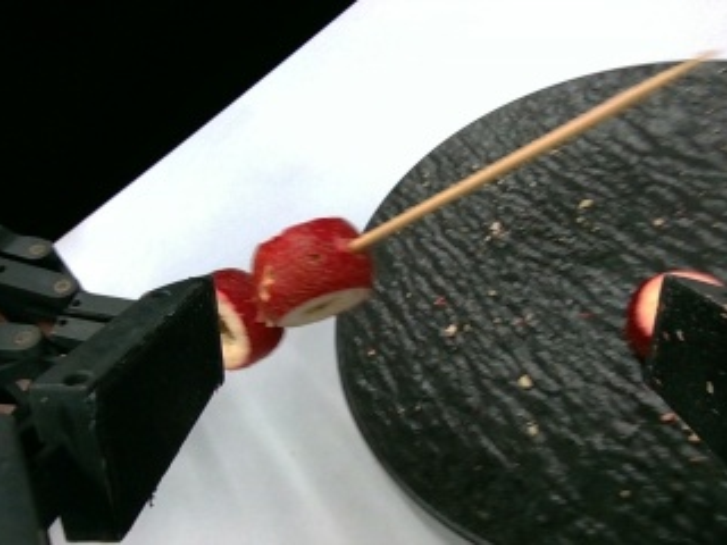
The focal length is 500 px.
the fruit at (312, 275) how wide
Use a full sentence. The true width of the fruit at (312, 275) is 1.2 inches.
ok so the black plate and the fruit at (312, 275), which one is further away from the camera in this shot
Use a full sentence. Between the black plate and the fruit at (312, 275), the greater distance from the camera belongs to the black plate.
